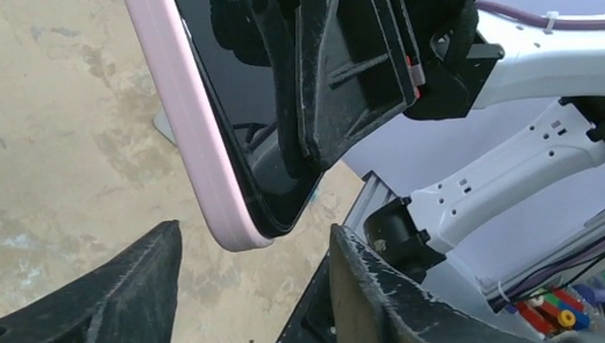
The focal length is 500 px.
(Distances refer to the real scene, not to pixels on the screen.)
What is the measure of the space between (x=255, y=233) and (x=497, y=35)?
0.937 ft

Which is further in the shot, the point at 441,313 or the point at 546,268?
the point at 546,268

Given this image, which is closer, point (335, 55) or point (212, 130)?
point (212, 130)

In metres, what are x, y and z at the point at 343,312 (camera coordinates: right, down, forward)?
(0.009, 0.031, 0.111)

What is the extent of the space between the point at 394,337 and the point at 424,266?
0.506 metres

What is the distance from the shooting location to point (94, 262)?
0.448m

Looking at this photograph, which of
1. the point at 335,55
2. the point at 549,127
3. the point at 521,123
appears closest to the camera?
the point at 335,55

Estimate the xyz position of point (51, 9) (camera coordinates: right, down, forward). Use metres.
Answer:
(-0.326, -0.210, 0.625)

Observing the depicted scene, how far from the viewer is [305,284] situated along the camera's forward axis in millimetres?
615

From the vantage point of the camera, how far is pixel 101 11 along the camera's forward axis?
0.693m

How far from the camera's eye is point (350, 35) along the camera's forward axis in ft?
0.672

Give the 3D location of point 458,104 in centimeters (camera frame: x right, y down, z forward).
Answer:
(10.4, -4.5, 33.5)

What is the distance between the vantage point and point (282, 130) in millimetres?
161

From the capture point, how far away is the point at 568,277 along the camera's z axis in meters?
0.825

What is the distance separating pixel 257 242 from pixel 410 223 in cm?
43.7

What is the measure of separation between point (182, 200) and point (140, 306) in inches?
18.85

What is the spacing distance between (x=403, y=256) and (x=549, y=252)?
403 millimetres

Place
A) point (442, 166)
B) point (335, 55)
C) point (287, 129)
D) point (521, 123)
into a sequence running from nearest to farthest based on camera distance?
point (287, 129) < point (335, 55) < point (521, 123) < point (442, 166)

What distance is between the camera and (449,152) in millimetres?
836

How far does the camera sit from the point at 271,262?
0.599 meters

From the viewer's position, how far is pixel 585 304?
3.328ft

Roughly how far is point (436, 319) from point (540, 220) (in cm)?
82.4

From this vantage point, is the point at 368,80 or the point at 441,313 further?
the point at 368,80
